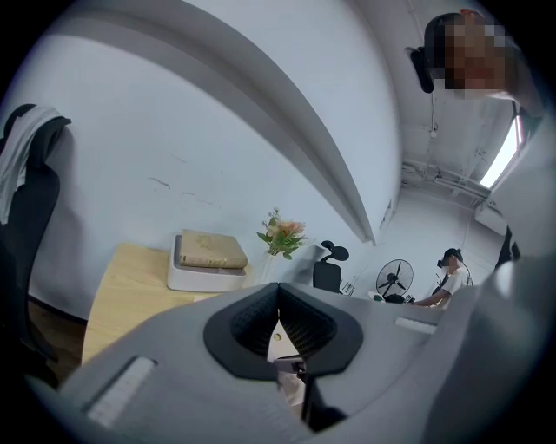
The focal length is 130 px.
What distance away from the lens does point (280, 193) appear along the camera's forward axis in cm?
68.3

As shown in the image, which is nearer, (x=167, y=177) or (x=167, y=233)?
(x=167, y=177)

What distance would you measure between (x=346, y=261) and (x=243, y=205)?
1.890 m

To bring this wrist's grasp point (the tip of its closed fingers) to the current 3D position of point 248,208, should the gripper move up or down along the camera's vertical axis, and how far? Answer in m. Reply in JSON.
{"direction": "up", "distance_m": 0.113}

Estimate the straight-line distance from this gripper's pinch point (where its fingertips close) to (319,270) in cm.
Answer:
95.1

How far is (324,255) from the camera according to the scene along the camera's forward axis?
129.3 cm

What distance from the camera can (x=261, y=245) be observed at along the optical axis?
740mm

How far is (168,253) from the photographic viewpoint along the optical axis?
437 millimetres

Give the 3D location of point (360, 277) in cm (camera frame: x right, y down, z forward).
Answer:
(177.4, 122.6, 246.8)

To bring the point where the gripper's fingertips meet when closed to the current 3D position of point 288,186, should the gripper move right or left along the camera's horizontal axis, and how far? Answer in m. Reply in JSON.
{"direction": "right", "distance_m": 0.047}

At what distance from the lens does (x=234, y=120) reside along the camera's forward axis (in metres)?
0.424

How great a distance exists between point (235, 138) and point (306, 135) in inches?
14.53

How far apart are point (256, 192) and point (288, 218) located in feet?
0.917

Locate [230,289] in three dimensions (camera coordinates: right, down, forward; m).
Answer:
(-0.178, 0.254, 0.439)

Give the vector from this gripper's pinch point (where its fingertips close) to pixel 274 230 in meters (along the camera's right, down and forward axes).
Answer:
(-0.020, -0.025, 0.290)

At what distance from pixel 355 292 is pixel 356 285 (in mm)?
151

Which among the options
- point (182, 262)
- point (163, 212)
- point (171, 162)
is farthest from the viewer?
point (163, 212)

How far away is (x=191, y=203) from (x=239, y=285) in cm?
36.8

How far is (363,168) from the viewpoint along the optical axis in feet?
2.709

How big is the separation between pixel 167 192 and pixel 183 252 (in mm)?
241

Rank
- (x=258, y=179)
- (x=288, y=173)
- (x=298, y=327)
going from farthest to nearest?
1. (x=288, y=173)
2. (x=258, y=179)
3. (x=298, y=327)

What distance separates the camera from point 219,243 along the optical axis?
48.0cm

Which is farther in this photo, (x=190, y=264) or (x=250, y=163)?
(x=250, y=163)

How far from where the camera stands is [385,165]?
117.4 centimetres

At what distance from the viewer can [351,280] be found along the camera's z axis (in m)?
2.495

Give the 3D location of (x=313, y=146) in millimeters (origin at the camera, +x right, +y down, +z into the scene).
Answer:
(196, -424, 676)

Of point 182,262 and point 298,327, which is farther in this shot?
point 182,262
